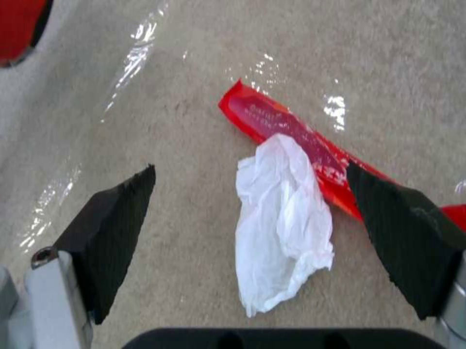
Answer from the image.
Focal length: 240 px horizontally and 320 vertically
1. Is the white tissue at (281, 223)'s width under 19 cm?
yes
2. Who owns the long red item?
The photo can't tell me who owns it.
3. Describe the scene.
A crumpled white piece of thin material lies on a grey-brown surface, partly over a long, shiny red item. Dark gripper fingers reach in from both sides, and part of another red object shows in the top left corner. Glossy reflections are scattered over the surface.
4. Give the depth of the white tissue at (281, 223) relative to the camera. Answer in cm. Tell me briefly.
The depth is 19.5 cm.
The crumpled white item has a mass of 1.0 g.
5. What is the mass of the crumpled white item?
The crumpled white item has a mass of 1.0 g.
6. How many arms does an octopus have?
Eight arms.
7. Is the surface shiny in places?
Yes, there are bright reflections on parts of the surface.
